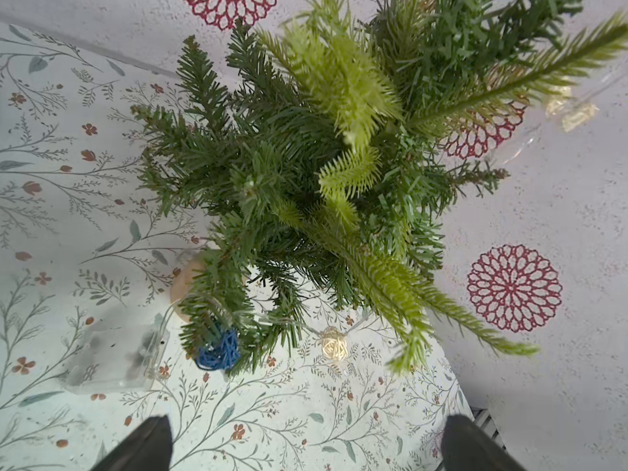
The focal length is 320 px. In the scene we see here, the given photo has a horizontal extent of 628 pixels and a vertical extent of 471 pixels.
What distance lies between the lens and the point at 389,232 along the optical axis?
169mm

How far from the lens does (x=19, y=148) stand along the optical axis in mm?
348

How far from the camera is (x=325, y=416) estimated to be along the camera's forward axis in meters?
0.425

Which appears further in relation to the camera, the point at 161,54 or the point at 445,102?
the point at 161,54

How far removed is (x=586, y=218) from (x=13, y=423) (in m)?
0.828

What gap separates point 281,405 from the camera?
0.394m

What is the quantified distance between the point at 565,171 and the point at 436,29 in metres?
0.615

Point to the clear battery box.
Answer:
(115,359)

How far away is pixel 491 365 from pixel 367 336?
0.364m

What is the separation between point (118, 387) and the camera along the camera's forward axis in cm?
26.6

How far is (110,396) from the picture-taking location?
0.296 metres

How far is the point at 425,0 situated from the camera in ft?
0.536

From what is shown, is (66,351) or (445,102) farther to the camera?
(66,351)

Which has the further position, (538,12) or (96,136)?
(96,136)

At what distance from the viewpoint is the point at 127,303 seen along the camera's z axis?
0.342 meters

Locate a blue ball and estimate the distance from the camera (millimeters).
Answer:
(218, 351), 193 millimeters

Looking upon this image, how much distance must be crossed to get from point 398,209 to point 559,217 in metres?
0.616

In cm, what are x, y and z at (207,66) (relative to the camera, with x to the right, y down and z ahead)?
(-7.9, -11.7, 24.6)

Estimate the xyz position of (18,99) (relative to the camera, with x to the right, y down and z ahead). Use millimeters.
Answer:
(-334, -144, 371)

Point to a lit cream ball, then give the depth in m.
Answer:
(333,344), 0.466 m
